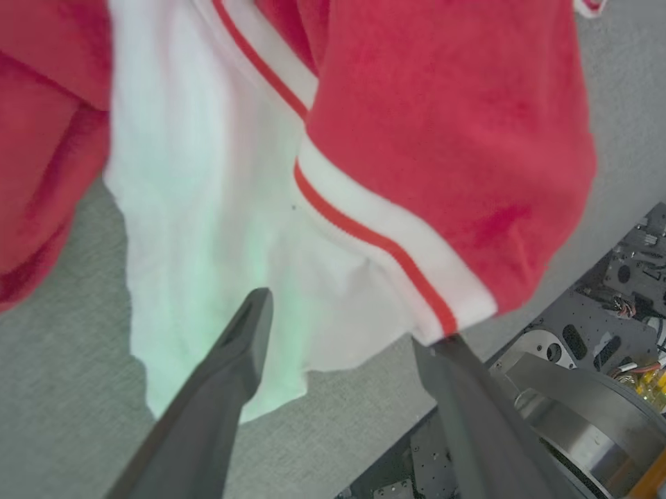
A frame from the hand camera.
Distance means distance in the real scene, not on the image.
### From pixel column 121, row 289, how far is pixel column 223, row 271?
36 mm

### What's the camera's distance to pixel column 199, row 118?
109 mm

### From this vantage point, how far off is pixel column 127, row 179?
109 mm

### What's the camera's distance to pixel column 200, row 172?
112 mm

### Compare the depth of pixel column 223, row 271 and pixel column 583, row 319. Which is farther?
pixel column 583, row 319

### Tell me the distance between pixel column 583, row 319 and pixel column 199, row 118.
588 mm

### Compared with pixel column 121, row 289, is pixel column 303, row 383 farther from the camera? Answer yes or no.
yes

